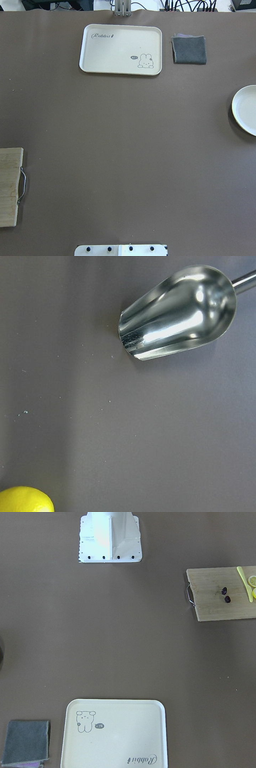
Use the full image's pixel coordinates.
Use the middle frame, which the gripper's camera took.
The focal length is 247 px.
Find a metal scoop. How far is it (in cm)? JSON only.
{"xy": [180, 312], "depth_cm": 31.6}
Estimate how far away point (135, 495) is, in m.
0.357
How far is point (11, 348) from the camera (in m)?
0.341
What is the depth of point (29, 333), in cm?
34.0
